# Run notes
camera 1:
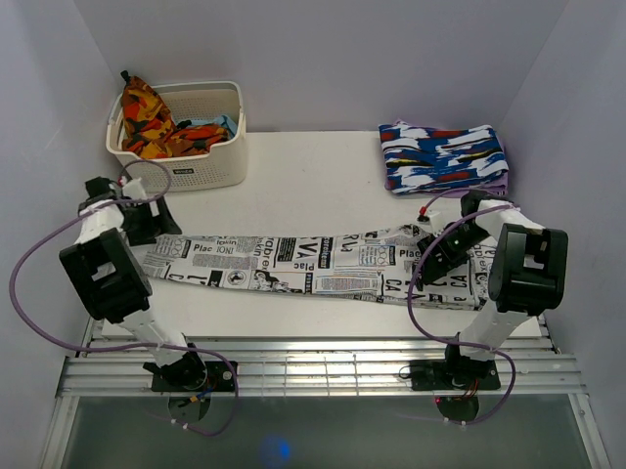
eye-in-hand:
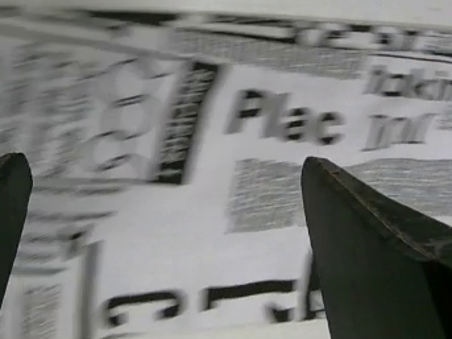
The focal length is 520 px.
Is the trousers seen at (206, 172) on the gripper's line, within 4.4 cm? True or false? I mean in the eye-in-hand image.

false

